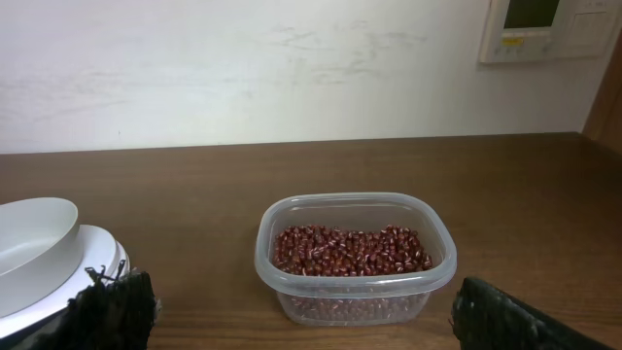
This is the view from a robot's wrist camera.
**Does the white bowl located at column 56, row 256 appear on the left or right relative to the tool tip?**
left

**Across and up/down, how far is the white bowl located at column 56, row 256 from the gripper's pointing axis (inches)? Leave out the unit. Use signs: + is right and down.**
(-8.1, 3.8)

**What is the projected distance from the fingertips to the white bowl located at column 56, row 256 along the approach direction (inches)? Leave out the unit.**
5.2

